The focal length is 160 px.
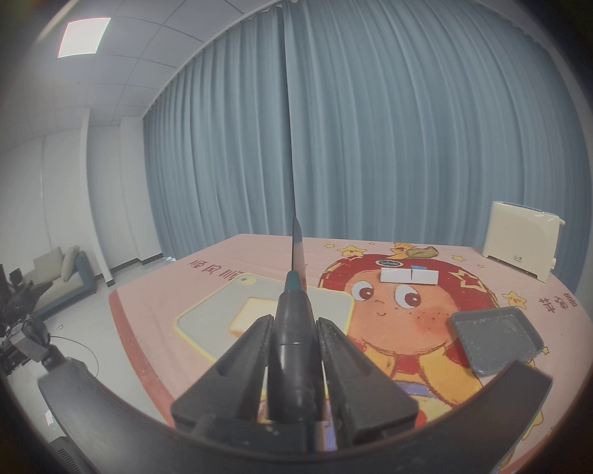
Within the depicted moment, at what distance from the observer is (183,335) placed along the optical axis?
0.18 metres

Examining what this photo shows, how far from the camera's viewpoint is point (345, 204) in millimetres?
1004

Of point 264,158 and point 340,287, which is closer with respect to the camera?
point 340,287

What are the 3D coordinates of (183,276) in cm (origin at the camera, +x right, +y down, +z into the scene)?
(-29.7, 10.6, 36.4)

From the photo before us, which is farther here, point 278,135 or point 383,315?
point 278,135

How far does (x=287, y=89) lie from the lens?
0.86m

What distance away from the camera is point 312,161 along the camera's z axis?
99.0cm

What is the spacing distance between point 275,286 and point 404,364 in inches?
9.78

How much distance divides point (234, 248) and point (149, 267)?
3.02 meters

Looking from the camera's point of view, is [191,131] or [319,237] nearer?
[319,237]

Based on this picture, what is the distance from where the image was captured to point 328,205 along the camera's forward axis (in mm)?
1012

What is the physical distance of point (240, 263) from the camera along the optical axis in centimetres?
43.3

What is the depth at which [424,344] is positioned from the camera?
0.14 meters

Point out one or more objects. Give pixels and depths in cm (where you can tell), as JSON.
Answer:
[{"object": "bread", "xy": [253, 312], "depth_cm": 23.5}, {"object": "dark grey plate", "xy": [495, 331]}, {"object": "knife", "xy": [296, 260]}]

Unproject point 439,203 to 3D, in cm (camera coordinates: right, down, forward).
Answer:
(83.1, -19.5, 73.1)

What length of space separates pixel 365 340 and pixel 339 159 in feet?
3.29

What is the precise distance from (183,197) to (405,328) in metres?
2.29

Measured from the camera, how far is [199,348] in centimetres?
16.7
